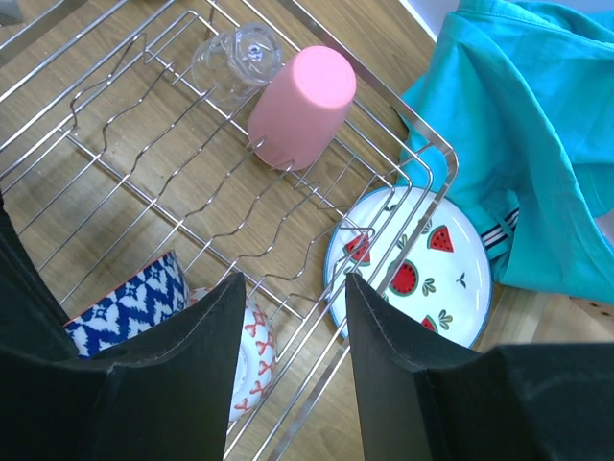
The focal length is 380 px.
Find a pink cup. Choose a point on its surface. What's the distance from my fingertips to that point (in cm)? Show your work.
Where the fingertips would meet: pixel (294, 282), depth ≈ 14.9 cm
Pink cup: pixel (299, 114), depth ≈ 29.3 cm
Ahead = object depth - fingertip depth = 29.3 - 14.9 = 14.4 cm
Right of the fingertips ≈ -0.2 cm
Down from the fingertips ≈ -11.1 cm
Total distance = sqrt(ahead^2 + right^2 + down^2) = sqrt(14.4^2 + (-0.2)^2 + (-11.1)^2) = 18.2 cm
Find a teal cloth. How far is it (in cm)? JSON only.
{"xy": [516, 86], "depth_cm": 29.9}
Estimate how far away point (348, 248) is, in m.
0.402
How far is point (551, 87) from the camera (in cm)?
34.1
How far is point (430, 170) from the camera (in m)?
0.388
